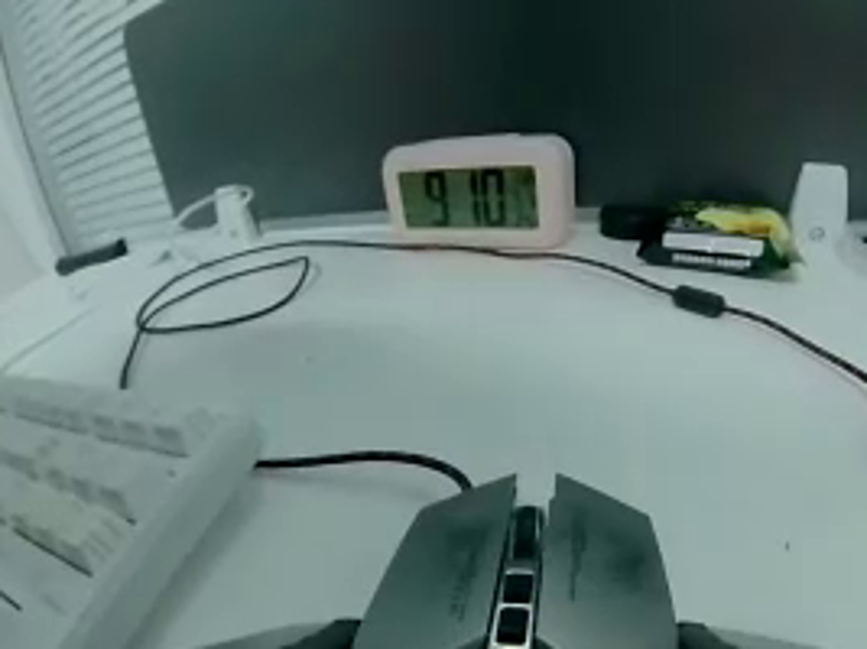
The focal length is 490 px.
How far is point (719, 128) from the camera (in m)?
0.30
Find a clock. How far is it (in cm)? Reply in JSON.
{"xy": [459, 189], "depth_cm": 33.1}
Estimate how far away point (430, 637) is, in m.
0.09
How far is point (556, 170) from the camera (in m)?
0.30
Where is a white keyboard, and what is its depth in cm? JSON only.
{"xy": [95, 507], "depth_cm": 11.7}
